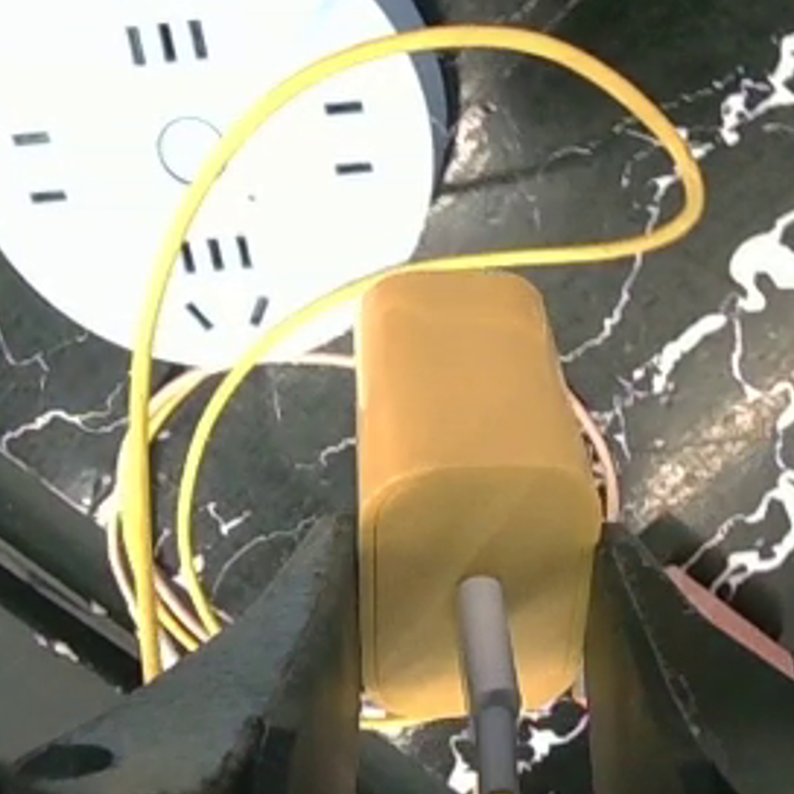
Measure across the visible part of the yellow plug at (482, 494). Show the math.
Physical size ≈ 2.6 cm
Endpoints: (361, 496), (598, 493)
Size in the image = √((598 - 361)² + (496 - 493)²) = 237 px
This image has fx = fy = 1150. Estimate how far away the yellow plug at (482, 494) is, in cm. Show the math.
Distance = focal length · physical size / size in the image = 1150 · 2.6 / 237 = 12.6 cm
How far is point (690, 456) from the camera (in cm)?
29.3
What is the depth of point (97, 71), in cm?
22.8
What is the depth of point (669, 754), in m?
0.075
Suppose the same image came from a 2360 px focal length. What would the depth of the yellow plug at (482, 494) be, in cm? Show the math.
Distance = focal length · physical size / size in the image = 2360 · 2.6 / 237 = 25.9 cm
